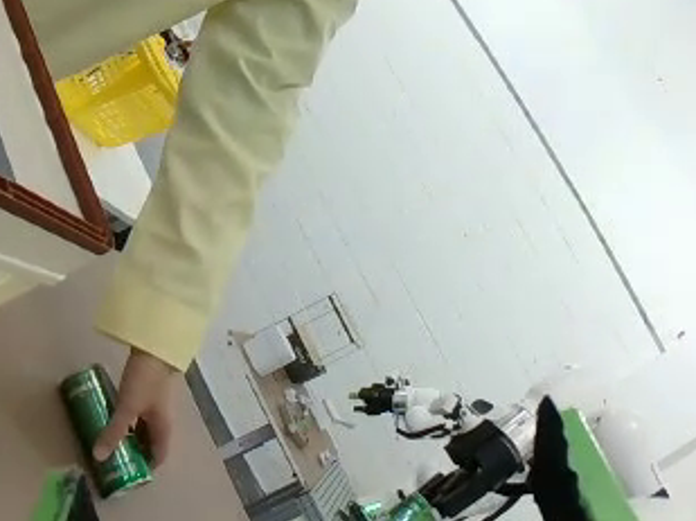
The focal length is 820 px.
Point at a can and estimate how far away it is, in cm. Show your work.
Location: (88, 393)
Endpoints: (78, 372), (128, 488)
Span in the image = √((128 - 78)² + (488 - 372)²) = 126 px
Real span ≈ 12.8 cm
Depth = focal length × real span / span in the image = 820 × 12.8 / 126 = 83.3 cm
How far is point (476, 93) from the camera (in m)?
4.559
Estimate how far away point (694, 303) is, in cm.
415.9
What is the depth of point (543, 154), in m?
4.435
